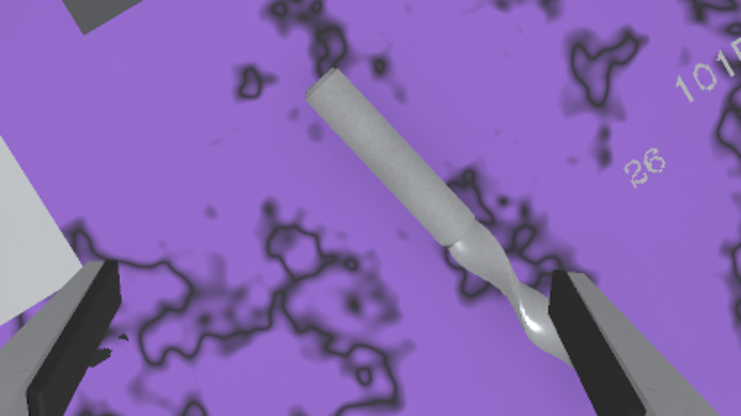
* **required lateral move for the drill bit @ (x=429, y=200):** right
* **distance, fingertips to the point at (x=731, y=170):** 0.11 m
* **TCP correction for the point at (x=93, y=150):** 0.05 m to the left and 0.01 m up
* **tool tip to the drill bit @ (x=429, y=200) along axis:** 0.03 m
* **tool tip to the point at (x=93, y=150) along axis:** 0.04 m
